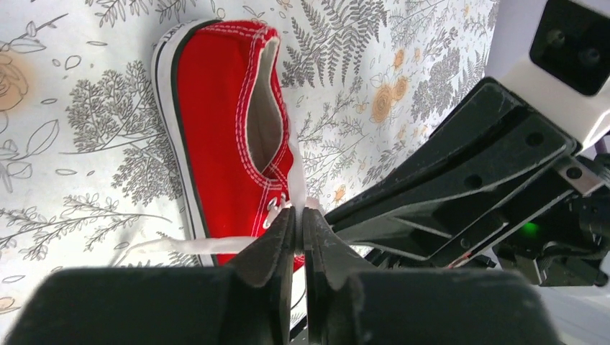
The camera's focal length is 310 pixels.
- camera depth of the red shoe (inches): 6.0
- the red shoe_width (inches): 2.8
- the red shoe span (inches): 5.0
